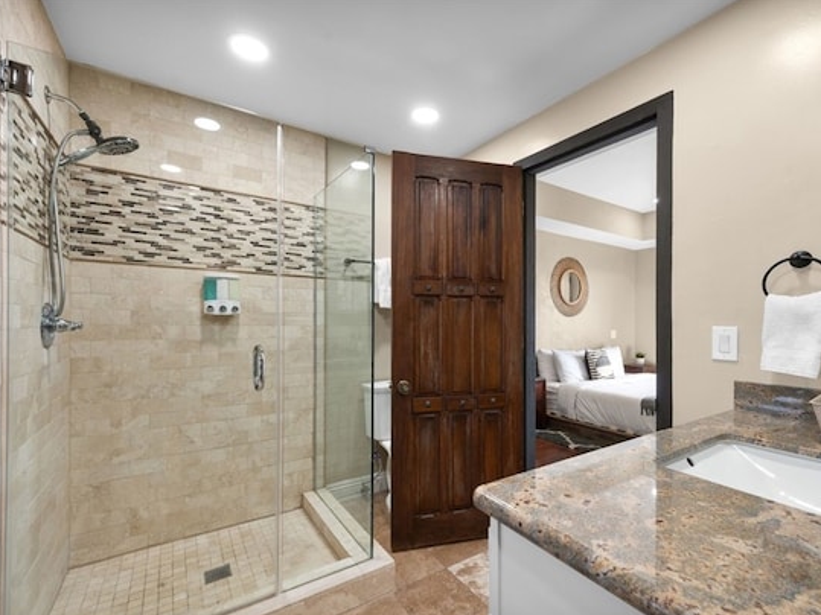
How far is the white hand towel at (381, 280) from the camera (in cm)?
268.8
